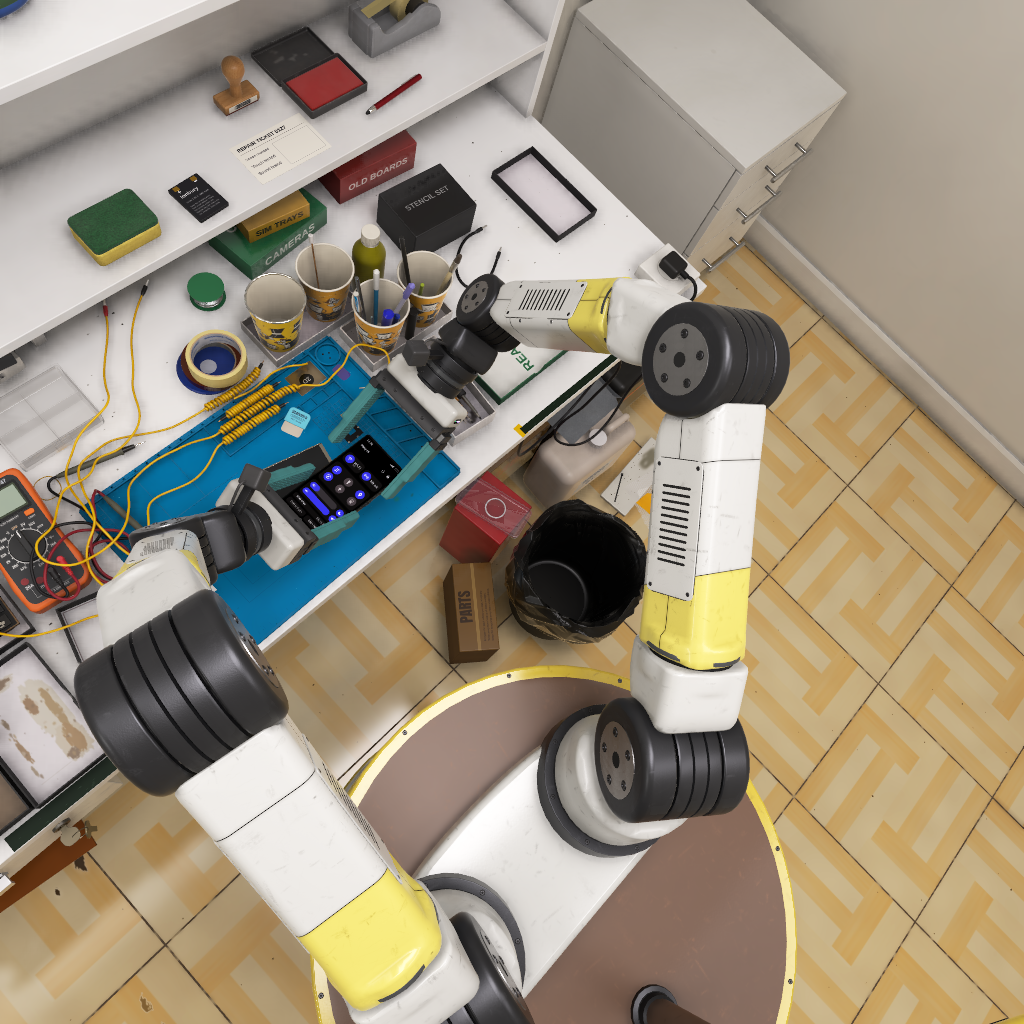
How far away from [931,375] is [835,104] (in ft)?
2.77

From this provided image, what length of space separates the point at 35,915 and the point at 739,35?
2469 millimetres

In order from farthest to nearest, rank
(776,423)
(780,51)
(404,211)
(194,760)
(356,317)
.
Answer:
(776,423) > (780,51) > (404,211) > (356,317) > (194,760)

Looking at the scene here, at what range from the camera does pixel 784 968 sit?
0.97m

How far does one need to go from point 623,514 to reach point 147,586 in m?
1.64

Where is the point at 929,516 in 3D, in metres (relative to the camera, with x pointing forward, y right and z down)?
(2.340, 1.204, 0.013)

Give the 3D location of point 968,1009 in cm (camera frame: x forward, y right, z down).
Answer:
(188.6, 106.1, 115.7)

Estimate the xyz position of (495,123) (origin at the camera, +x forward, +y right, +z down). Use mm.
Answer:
(1515, -31, -725)

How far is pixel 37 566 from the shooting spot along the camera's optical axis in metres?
1.05

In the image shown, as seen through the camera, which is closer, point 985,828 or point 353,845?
point 353,845

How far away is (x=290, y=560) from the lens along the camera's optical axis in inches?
38.03

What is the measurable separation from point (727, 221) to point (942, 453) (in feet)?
3.21

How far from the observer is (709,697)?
2.490 feet

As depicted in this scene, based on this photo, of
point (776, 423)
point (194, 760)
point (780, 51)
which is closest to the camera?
point (194, 760)

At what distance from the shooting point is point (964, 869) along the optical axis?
2.00m

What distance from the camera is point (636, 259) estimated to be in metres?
1.48

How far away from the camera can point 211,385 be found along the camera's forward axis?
47.11 inches

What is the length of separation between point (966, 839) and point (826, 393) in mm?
1249

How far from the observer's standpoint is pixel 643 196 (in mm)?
2097

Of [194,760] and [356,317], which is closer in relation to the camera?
[194,760]

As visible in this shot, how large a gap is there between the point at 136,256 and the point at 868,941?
80.98 inches

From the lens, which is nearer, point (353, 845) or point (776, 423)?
point (353, 845)

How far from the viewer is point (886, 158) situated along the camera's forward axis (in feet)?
6.85
